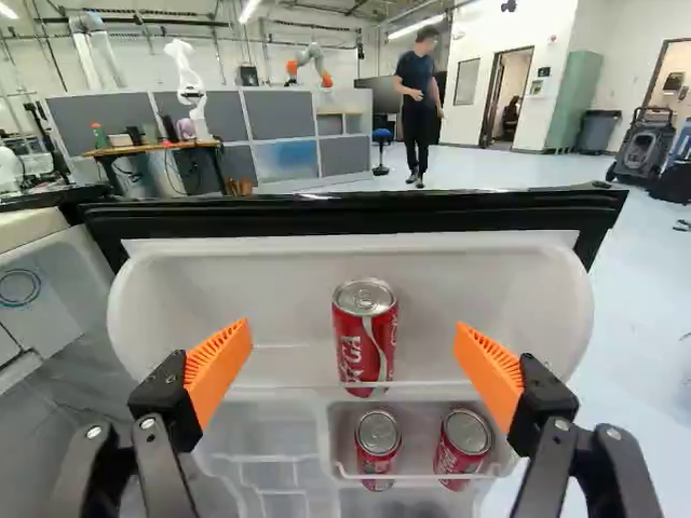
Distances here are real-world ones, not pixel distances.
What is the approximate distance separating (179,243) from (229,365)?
0.447 feet

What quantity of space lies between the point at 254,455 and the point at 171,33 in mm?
8816

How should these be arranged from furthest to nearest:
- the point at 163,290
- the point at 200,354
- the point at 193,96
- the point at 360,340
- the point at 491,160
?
the point at 491,160 > the point at 193,96 > the point at 163,290 > the point at 360,340 > the point at 200,354

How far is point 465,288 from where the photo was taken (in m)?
0.245

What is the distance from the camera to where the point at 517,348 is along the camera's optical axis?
25.8 cm

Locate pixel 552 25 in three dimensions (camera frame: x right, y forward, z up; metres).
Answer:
(3.842, 4.833, 4.795)

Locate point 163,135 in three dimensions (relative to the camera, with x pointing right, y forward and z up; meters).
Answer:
(-1.886, 2.486, 1.317)

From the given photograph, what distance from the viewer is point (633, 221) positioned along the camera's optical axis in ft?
7.473

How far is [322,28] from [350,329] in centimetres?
926.1

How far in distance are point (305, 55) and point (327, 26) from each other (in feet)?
17.367

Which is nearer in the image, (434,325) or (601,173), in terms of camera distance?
(434,325)

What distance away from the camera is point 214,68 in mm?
6230

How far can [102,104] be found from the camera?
2.207 metres

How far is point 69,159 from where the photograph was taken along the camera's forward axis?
2.246 metres

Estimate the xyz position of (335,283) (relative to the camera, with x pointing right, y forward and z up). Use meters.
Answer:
(-0.020, 0.246, -0.013)

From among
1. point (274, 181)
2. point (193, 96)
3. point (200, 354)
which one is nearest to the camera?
point (200, 354)

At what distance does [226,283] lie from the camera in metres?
0.250

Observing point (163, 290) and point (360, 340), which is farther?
point (163, 290)

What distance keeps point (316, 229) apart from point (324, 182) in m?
3.762

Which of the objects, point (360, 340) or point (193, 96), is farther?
point (193, 96)

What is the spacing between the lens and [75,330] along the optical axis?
303 mm

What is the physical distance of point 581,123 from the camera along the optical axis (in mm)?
5599

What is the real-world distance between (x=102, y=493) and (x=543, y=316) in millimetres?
290
